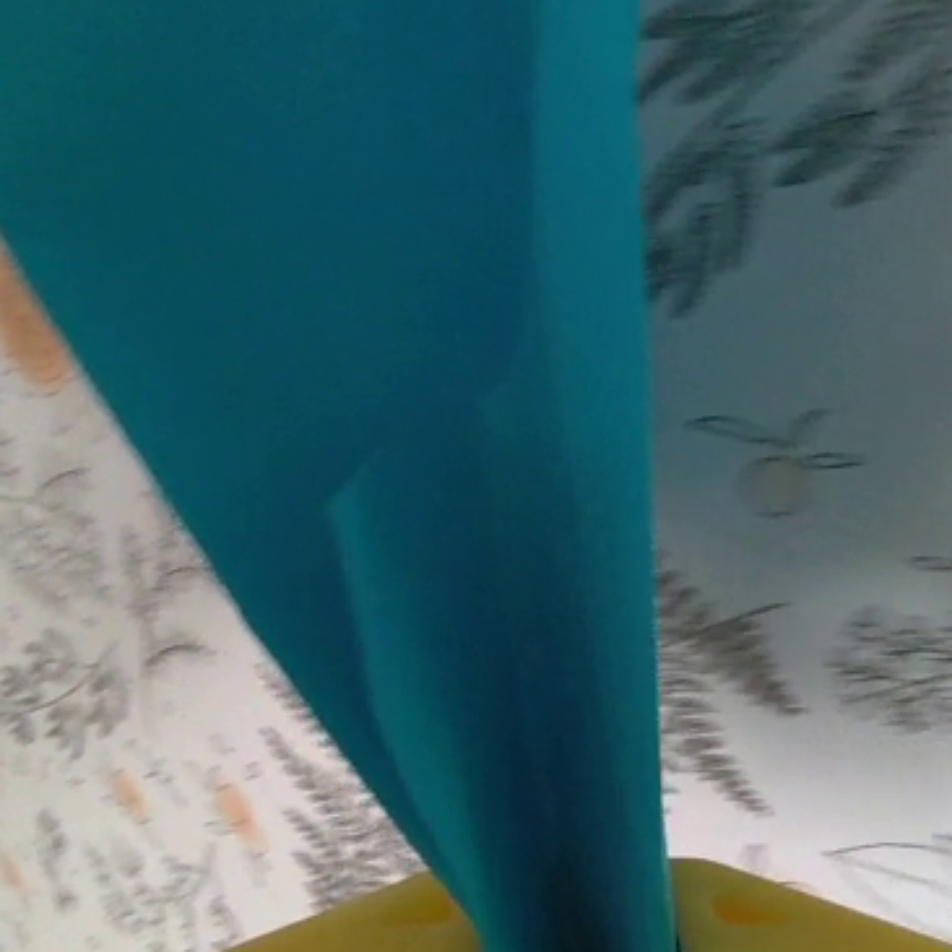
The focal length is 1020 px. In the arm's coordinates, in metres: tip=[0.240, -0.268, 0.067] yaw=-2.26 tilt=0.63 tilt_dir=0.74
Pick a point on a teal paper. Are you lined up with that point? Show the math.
Teal paper: at (414, 516)
Spot straight below the gripper: (824, 666)
Error right in the picture ≈ -0.002 m
Error up in the picture ≈ 0.043 m
Picture right, in the arm's axes = (cos(yaw), sin(yaw)) = (cos(-2.26), sin(-2.26)) = (-0.636, -0.772)
Picture up, in the arm's axes = (-sin(yaw), cos(yaw)) = (0.772, -0.636)
Move = error right × picture right + error up × picture up = -0.002 × (-0.636, -0.772) + 0.043 × (0.772, -0.636) = (0.034, -0.026) m
New position = tip + move = (0.240, -0.268) + (0.034, -0.026) = (0.274, -0.294) m
Length of the move = √(0.034² + (-0.026)²) = 0.043 m
Lined up (within 0.02 m)? 0.043 ≥ 0.02, so no
